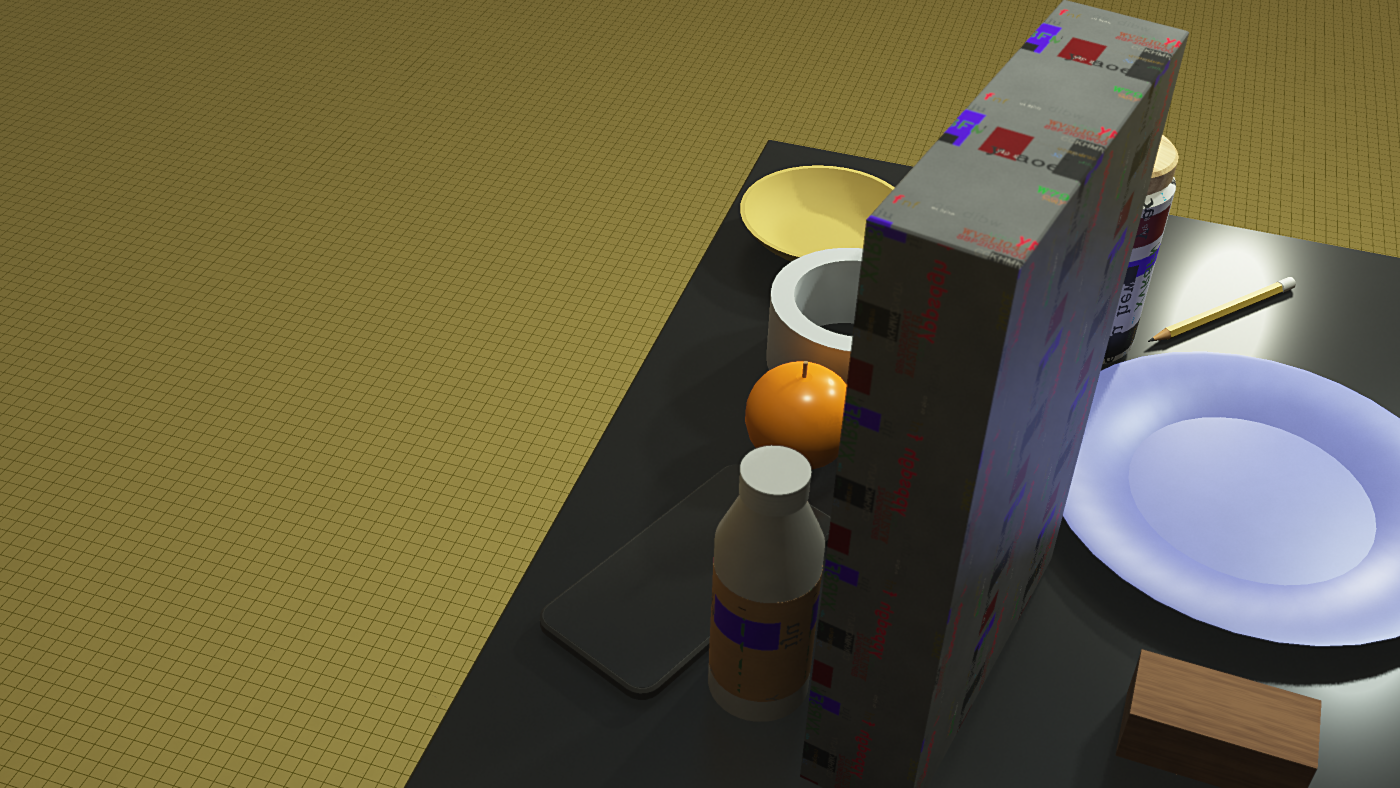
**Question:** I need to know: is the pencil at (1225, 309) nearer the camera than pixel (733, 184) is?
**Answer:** yep

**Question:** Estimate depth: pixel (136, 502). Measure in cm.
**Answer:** 188.1 cm

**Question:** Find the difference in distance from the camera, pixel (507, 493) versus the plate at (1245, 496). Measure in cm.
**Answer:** 109.6 cm

